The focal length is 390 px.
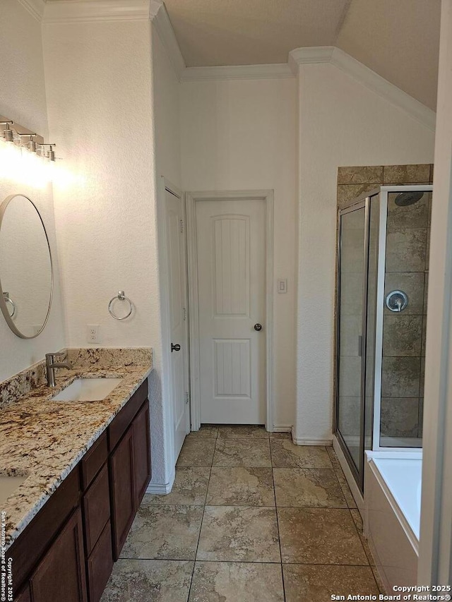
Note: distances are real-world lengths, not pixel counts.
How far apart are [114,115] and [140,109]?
0.54 feet

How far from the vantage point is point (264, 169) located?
10.5 ft

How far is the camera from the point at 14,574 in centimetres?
105

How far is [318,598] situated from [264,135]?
3030 mm

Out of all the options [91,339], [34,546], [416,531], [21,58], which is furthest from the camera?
[91,339]

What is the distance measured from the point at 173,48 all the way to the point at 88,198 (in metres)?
1.25

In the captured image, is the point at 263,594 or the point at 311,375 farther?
the point at 311,375

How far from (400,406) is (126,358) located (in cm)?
170

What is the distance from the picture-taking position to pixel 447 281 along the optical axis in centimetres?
75

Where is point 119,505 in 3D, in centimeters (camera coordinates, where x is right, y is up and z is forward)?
(-51, -98, 189)

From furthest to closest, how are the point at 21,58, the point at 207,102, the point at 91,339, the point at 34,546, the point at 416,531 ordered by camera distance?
the point at 207,102 → the point at 91,339 → the point at 21,58 → the point at 416,531 → the point at 34,546

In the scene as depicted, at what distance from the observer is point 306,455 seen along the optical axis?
10.0 ft

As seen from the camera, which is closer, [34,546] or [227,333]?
[34,546]

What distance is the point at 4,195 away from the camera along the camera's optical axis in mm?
1892

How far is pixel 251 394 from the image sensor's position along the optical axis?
11.6 ft

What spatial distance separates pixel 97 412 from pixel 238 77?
274 cm

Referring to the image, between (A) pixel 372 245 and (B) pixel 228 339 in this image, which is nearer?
(A) pixel 372 245

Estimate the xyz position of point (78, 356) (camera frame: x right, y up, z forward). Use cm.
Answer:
(-93, -35, 248)

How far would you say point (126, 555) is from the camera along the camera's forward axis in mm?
2084

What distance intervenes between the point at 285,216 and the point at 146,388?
177 cm

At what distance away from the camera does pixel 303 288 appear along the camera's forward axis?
3100mm

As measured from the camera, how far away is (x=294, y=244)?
3.23 metres

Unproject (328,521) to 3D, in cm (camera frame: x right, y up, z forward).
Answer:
(60, -129, 231)
